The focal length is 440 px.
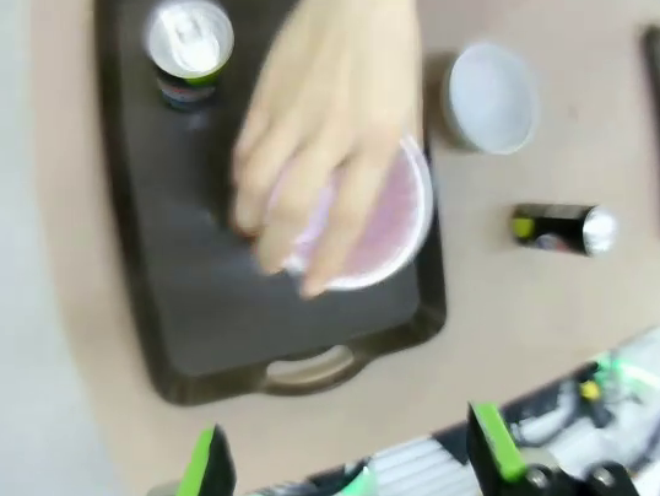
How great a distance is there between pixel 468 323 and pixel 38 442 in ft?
1.52

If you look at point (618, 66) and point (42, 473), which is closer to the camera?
point (42, 473)

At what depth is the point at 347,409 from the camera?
0.43 m

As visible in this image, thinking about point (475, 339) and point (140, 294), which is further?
point (475, 339)

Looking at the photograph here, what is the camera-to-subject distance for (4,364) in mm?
315

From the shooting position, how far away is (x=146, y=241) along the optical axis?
1.147 ft

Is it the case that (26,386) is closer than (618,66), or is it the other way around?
(26,386)

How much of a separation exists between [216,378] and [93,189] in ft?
0.64

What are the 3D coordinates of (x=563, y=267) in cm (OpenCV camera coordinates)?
(30.0, 2.4, 51.8)

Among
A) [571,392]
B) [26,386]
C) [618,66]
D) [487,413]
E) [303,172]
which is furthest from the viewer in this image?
[571,392]

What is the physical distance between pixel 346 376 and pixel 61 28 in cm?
40.3

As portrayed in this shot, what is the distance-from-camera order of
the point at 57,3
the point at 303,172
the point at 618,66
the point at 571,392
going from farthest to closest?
the point at 571,392 > the point at 618,66 > the point at 57,3 > the point at 303,172

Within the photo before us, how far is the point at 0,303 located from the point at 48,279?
0.06 metres

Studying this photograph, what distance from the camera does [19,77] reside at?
0.967 ft

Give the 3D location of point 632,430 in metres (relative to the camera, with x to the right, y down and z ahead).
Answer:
(0.744, 0.445, 0.849)

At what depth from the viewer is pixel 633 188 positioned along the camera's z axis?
56.3 centimetres

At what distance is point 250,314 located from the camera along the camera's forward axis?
388mm

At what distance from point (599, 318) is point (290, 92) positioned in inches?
22.06

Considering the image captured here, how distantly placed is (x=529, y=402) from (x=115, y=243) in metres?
0.70

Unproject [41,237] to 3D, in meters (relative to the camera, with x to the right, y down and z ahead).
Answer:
(-0.242, -0.009, 0.319)

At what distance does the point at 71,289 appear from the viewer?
33.1 centimetres

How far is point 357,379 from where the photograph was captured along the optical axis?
43.3 cm

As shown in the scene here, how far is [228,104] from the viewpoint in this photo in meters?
0.36
